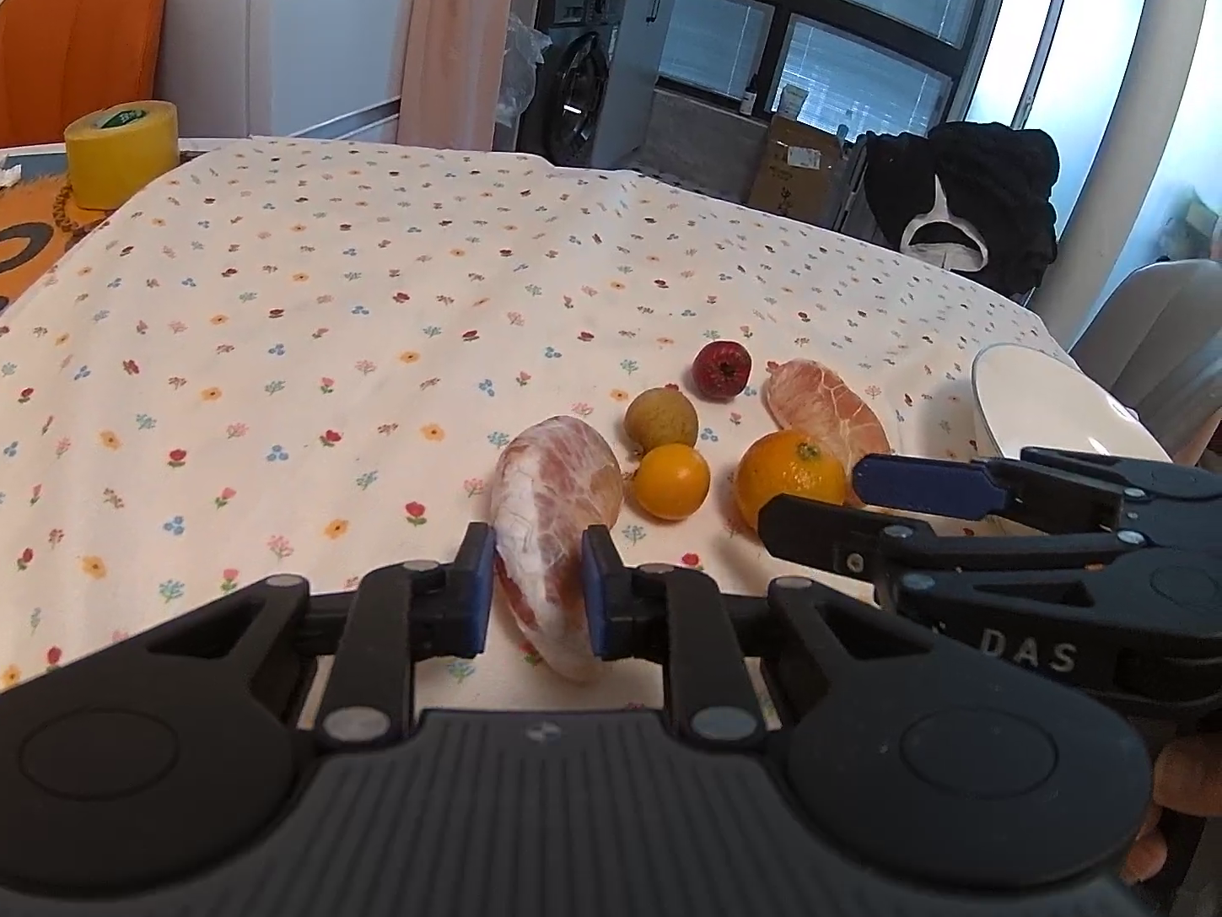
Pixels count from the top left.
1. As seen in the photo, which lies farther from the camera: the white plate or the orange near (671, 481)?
the white plate
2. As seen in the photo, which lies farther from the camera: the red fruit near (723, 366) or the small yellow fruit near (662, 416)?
the red fruit
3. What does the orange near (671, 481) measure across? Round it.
about 2 cm
